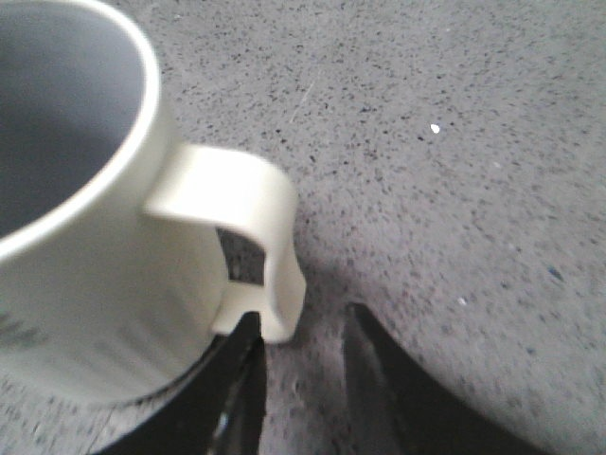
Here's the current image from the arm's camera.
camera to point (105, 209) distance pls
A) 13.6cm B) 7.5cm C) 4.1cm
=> B
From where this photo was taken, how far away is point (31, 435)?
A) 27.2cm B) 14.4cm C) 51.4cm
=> B
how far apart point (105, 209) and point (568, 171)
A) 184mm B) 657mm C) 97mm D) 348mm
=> A
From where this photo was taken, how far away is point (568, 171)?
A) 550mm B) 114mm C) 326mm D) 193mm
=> D
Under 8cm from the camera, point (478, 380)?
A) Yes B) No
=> B
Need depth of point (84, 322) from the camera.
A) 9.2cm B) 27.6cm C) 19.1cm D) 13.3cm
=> A
